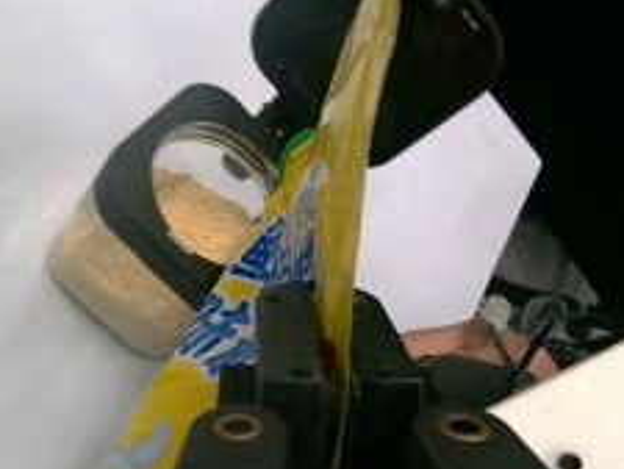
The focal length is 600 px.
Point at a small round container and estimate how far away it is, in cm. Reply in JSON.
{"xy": [159, 228], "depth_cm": 19.9}
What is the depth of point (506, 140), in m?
0.479
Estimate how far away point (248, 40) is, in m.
0.359
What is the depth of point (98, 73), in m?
0.298
